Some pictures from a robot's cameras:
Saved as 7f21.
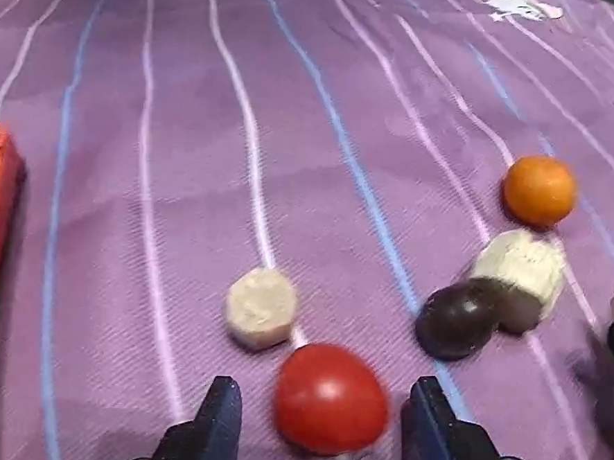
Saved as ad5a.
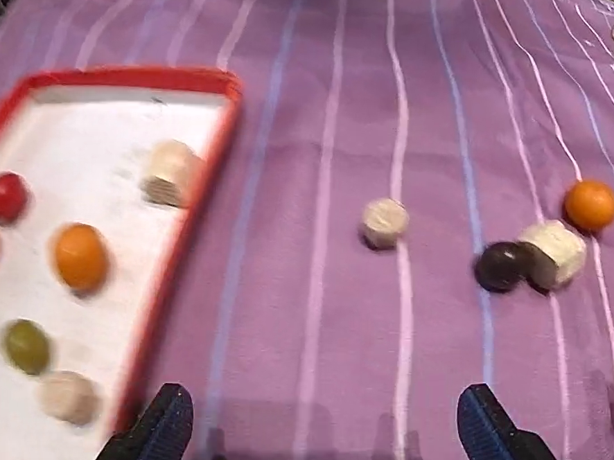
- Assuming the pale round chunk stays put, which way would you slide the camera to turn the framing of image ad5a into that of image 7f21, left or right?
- Right.
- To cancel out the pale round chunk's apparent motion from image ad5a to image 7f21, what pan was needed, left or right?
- Left.
